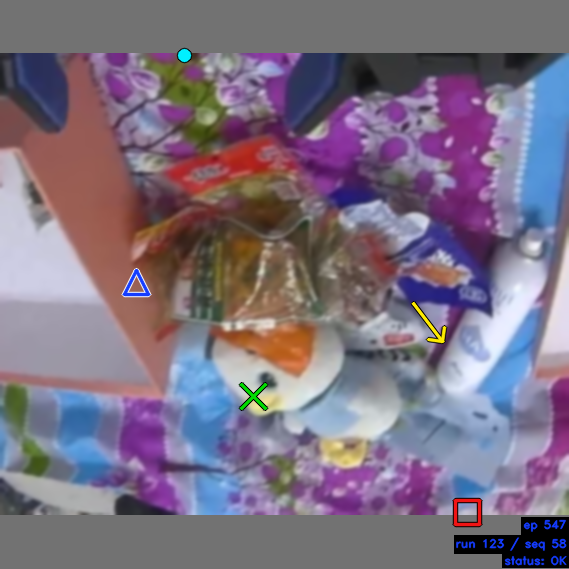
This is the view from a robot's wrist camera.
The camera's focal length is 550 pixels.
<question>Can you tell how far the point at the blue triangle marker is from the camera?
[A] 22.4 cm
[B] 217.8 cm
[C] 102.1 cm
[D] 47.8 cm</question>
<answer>[D] 47.8 cm</answer>
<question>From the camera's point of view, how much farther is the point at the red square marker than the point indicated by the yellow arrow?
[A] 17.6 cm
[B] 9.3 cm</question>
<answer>[A] 17.6 cm</answer>
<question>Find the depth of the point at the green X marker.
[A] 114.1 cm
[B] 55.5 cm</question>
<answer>[B] 55.5 cm</answer>
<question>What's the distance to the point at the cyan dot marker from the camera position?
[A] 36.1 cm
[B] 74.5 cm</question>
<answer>[A] 36.1 cm</answer>
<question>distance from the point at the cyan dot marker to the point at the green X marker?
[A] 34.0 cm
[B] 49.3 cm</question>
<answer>[A] 34.0 cm</answer>
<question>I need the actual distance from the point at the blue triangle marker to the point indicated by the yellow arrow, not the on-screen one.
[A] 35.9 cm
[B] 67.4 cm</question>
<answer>[A] 35.9 cm</answer>
